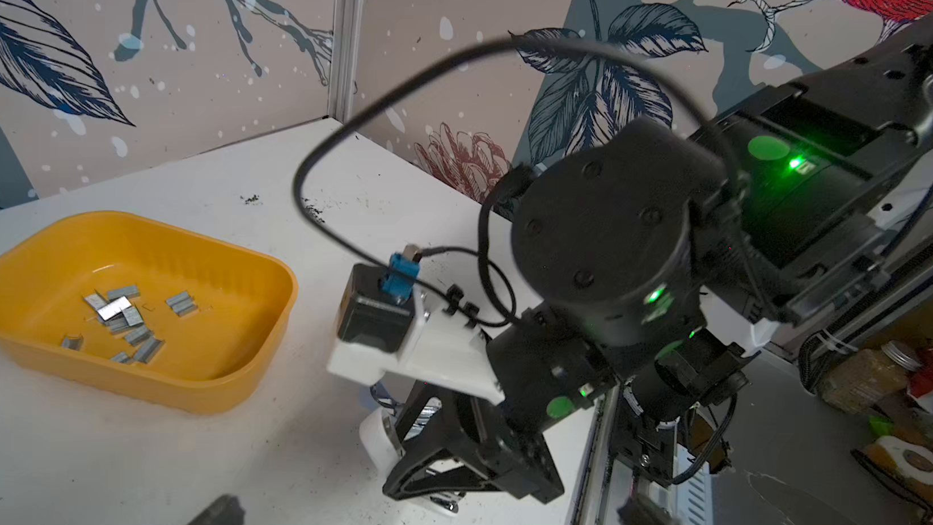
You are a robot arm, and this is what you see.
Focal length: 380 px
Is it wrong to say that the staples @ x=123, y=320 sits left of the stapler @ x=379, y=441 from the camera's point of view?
no
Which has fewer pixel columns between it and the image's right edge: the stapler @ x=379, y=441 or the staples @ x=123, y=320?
the stapler
